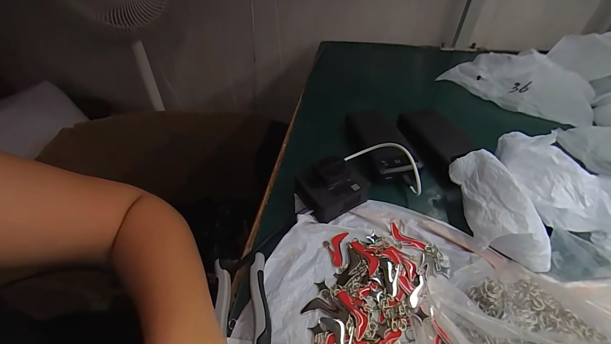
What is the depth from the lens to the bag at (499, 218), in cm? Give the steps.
Opposite edges: (475, 150), (535, 272)
True size across the line of sight ~ 15.7 cm
Size in pixels = sqrt((535 - 475)**2 + (272 - 150)**2) = 136 px
Focal length ~ 280 px
Depth = focal length * true size / size in pixels = 280 * 15.7 / 136 = 32.3 cm
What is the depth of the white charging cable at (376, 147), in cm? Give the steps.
Opposite edges: (345, 157), (421, 193)
True size across the line of sight ~ 11.2 cm
Size in pixels = sqrt((421 - 345)**2 + (193 - 157)**2) = 84 px
Depth = focal length * true size / size in pixels = 280 * 11.2 / 84 = 37.3 cm
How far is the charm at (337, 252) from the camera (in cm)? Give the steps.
Opposite edges: (344, 232), (337, 267)
True size across the line of sight ~ 4.2 cm
Size in pixels = sqrt((344 - 337)**2 + (267 - 232)**2) = 36 px
Depth = focal length * true size / size in pixels = 280 * 4.2 / 36 = 32.7 cm
